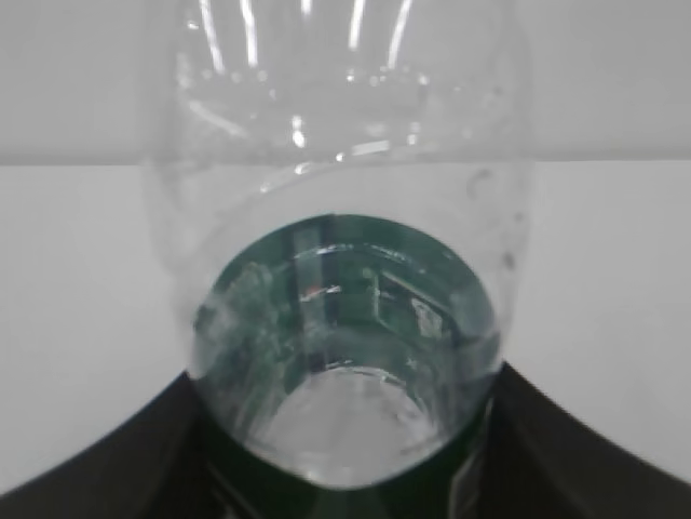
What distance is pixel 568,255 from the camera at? 31.5 centimeters
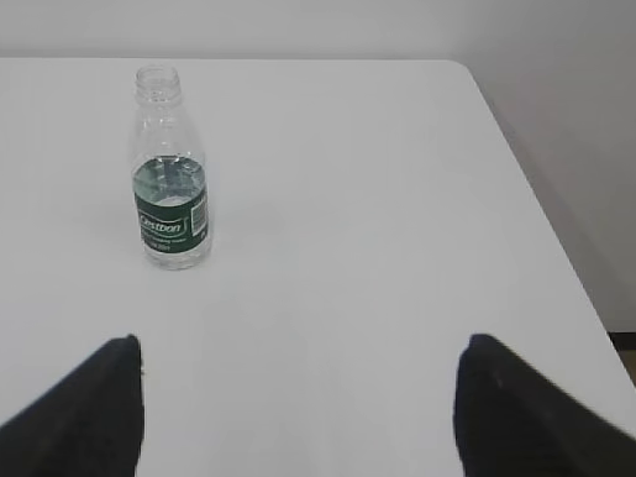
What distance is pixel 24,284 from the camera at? 46.8 centimeters
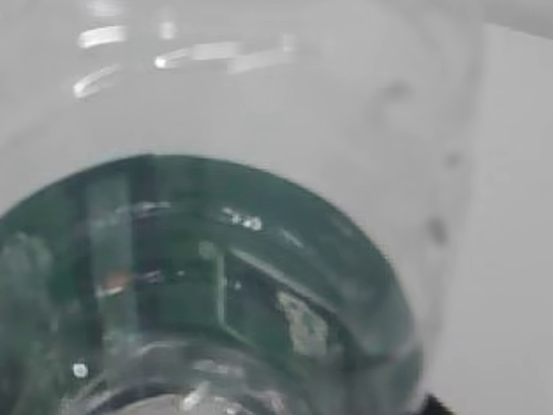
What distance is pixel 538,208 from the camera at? 34.1 centimeters
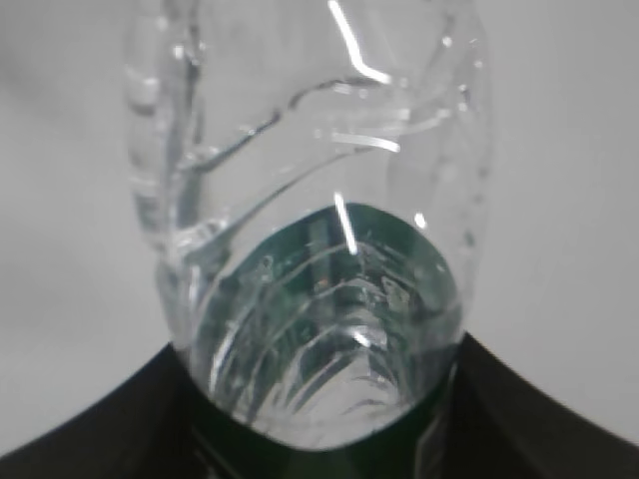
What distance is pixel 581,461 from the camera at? 6.1 centimeters
